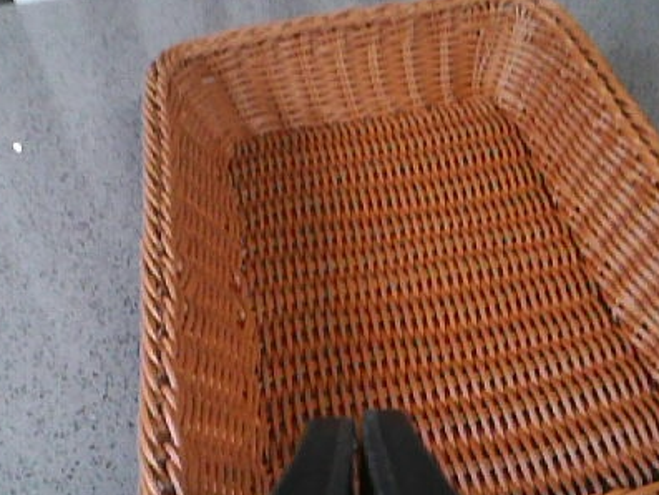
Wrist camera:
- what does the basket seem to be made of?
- woven wicker or wicker-like plastic
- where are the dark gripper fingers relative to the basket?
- over its near end
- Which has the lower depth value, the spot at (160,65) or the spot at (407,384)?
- the spot at (407,384)
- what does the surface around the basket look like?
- It's a grey surface with dark speckles.
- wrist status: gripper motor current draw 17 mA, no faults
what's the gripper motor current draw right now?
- The gripper motor is drawing 17 mA.
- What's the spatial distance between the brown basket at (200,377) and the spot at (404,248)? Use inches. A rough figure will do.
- about 5 in
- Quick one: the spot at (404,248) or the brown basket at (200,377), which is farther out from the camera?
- the spot at (404,248)
